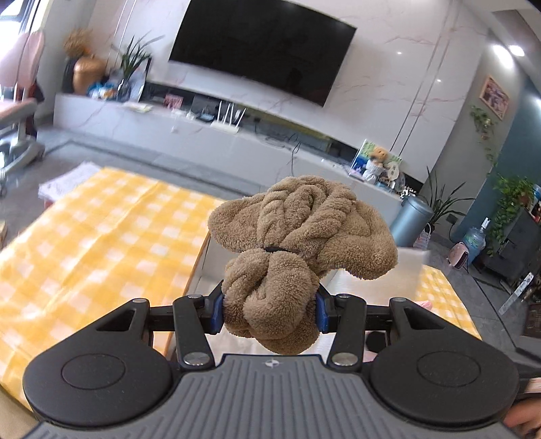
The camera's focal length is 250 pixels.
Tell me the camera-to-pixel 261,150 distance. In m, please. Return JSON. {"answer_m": 1.66}
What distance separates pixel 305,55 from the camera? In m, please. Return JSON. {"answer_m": 1.43}
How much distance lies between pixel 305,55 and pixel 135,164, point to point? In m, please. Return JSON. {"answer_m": 1.35}
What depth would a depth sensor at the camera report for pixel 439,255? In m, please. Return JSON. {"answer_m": 2.03}
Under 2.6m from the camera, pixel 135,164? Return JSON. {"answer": true}
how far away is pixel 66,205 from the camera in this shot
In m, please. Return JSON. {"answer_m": 0.40}
